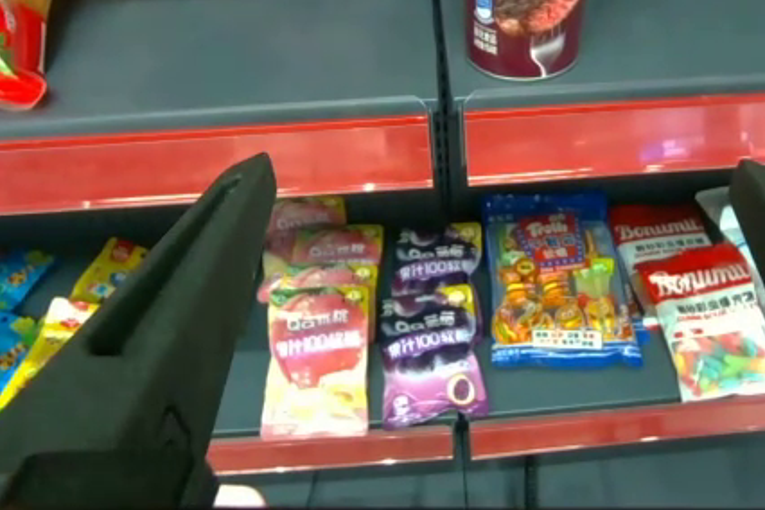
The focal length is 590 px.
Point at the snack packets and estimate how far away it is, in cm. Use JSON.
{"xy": [552, 286], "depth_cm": 68.0}
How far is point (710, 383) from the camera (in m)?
0.631
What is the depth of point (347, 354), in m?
0.636
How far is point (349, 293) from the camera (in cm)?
67.4
